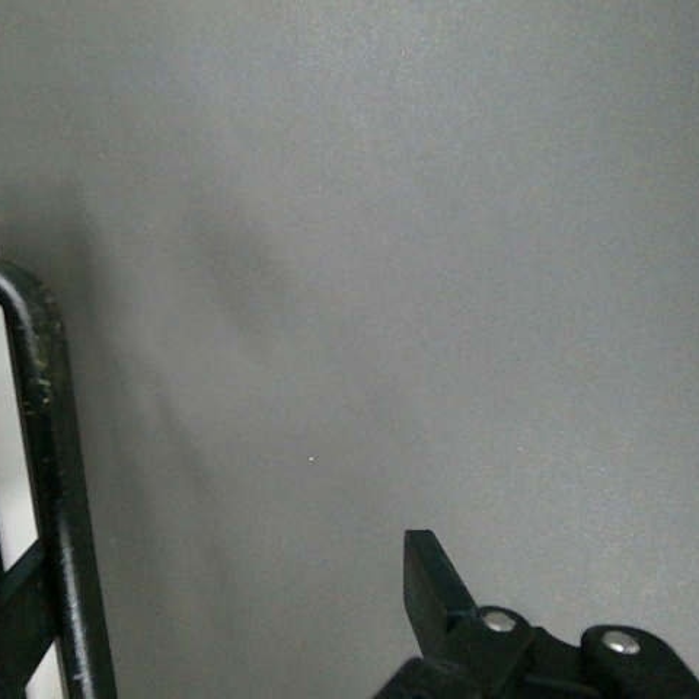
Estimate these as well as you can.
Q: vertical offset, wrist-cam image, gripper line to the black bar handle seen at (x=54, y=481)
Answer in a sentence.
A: Shift 33 millimeters up to line up.
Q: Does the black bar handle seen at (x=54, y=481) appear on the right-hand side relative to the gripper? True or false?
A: False
